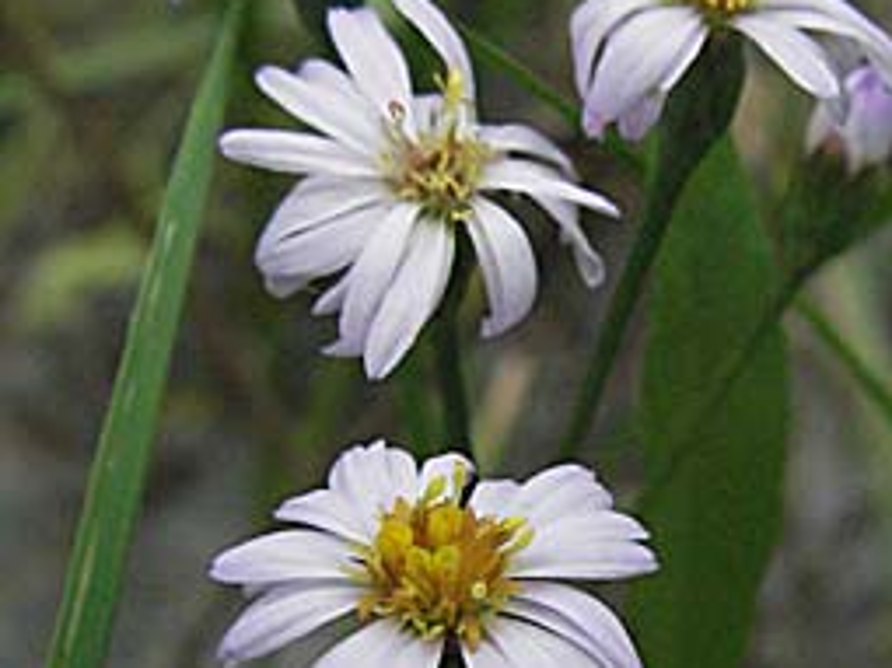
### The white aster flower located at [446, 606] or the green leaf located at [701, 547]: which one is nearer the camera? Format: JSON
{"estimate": "white aster flower"}

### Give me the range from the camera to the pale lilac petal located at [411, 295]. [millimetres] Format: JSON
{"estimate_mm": 190}

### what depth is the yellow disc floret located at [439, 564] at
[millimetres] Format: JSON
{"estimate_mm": 181}

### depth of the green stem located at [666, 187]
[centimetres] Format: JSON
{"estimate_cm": 20.3}

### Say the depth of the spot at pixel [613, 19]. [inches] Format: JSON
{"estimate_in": 7.8}

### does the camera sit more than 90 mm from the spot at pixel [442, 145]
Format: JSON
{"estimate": true}

